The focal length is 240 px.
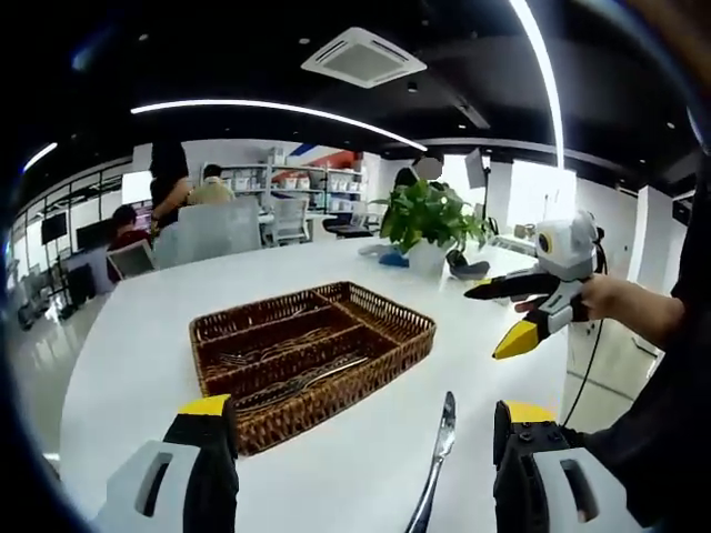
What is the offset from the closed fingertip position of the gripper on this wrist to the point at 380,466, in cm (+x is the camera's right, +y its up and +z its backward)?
(1.5, -13.3, -6.4)

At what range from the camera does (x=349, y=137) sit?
14.741 feet

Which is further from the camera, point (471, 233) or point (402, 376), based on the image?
point (471, 233)

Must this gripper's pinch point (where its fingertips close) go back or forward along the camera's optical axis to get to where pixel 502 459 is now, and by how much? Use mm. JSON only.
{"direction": "back", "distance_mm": 68}

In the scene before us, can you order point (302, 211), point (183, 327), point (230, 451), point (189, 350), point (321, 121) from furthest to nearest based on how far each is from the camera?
1. point (321, 121)
2. point (302, 211)
3. point (183, 327)
4. point (189, 350)
5. point (230, 451)

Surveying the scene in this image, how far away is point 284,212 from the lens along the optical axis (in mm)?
2593

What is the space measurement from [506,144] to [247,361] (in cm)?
532.6

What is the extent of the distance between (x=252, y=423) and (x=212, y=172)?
220.0 centimetres

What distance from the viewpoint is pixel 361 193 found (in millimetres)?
5401

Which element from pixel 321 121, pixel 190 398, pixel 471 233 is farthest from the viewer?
pixel 321 121

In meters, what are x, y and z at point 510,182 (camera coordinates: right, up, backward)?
(3.108, 2.293, -4.045)

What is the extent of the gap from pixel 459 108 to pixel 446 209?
3.688 metres

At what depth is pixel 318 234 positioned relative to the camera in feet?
9.047

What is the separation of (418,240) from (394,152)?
19.514 feet

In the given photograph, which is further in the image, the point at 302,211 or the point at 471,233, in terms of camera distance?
the point at 302,211

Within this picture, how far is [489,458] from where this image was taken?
186 mm

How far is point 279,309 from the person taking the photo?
42.9cm

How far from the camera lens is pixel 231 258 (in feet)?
2.826

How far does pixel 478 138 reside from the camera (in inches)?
148.59

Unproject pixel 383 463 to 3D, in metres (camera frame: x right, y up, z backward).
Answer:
(0.016, -0.182, -0.192)

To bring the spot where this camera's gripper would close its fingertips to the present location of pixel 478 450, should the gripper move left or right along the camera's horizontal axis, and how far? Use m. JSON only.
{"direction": "right", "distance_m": 0.129}

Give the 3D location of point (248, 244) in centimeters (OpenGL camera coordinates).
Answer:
(-61.4, 22.0, -107.6)

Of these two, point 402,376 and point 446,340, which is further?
point 446,340

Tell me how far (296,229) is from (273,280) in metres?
2.264

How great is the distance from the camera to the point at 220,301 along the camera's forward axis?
49.6 centimetres

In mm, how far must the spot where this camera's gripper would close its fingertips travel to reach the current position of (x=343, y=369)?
209

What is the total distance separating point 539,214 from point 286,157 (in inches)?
209.25
